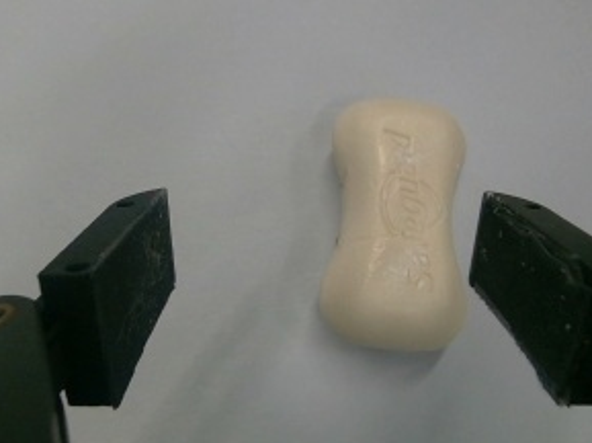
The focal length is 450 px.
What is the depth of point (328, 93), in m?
0.20
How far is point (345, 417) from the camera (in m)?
0.16
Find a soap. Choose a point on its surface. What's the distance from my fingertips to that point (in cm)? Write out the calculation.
Where the fingertips would meet: at (314, 210), depth ≈ 10.8 cm
Soap: at (396, 224), depth ≈ 15.0 cm
Forward = object depth − fingertip depth = 15.0 − 10.8 = 4.2 cm
Right of the fingertips ≈ 2.9 cm
Down from the fingertips ≈ 0.3 cm
Distance = √(forward² + right² + down²) = √(4.2² + 2.9² + 0.3²) = 5.1 cm
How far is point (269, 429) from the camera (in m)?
0.16
